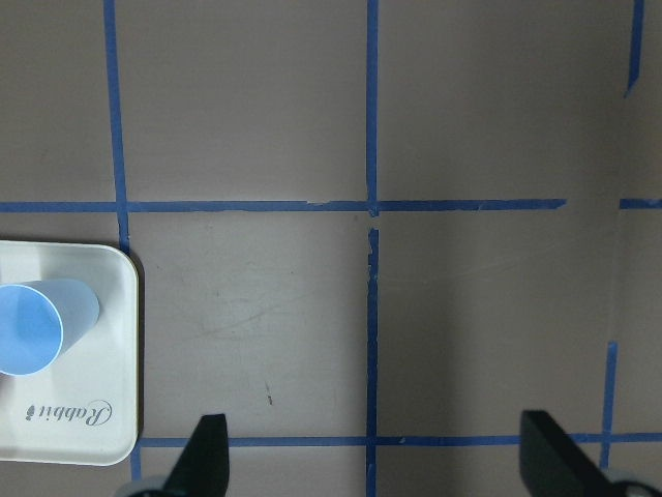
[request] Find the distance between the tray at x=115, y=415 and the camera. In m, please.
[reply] 0.48 m or so.
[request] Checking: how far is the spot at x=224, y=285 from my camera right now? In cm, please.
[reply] It's 47 cm away.
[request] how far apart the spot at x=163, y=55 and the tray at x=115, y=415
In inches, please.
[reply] Just about 14 in.
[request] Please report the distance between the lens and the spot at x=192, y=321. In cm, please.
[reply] About 47 cm from the camera.
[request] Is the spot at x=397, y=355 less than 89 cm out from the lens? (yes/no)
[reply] yes
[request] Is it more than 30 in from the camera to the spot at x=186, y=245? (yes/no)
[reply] no
